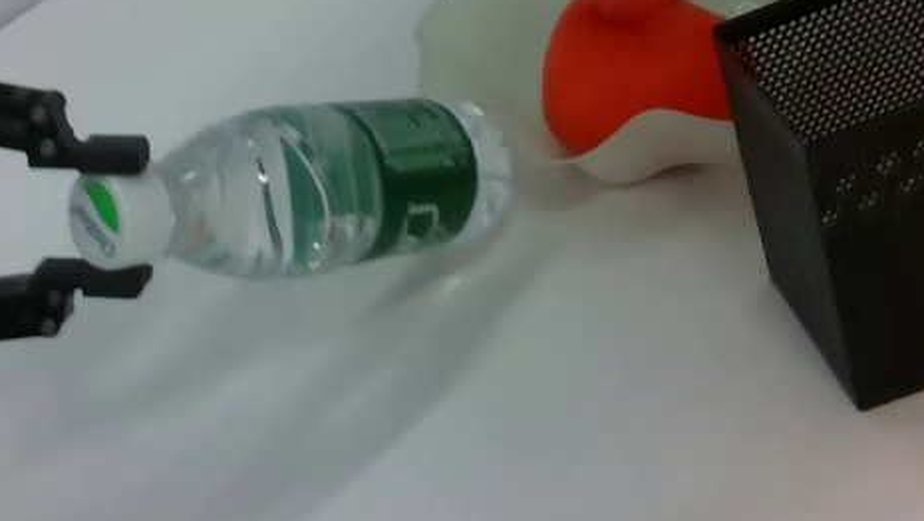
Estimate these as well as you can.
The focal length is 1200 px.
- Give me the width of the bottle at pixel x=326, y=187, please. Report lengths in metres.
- roughly 0.062 m
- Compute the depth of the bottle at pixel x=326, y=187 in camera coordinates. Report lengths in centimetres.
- roughly 42.3 cm
